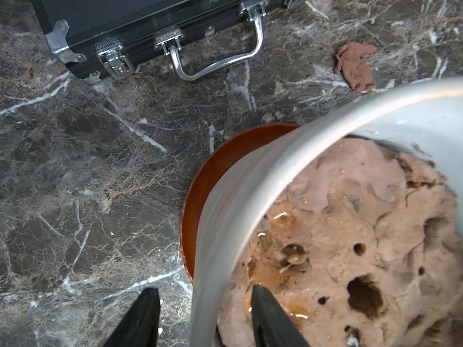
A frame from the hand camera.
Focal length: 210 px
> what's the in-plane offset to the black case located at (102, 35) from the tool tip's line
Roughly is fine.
Left 9 cm / up 11 cm
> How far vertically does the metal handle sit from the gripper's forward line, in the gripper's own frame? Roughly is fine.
Up 10 cm
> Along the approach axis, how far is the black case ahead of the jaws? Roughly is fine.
About 15 cm
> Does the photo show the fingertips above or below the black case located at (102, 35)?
Below
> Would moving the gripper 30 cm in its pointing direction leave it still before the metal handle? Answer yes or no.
No
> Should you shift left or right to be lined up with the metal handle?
Right
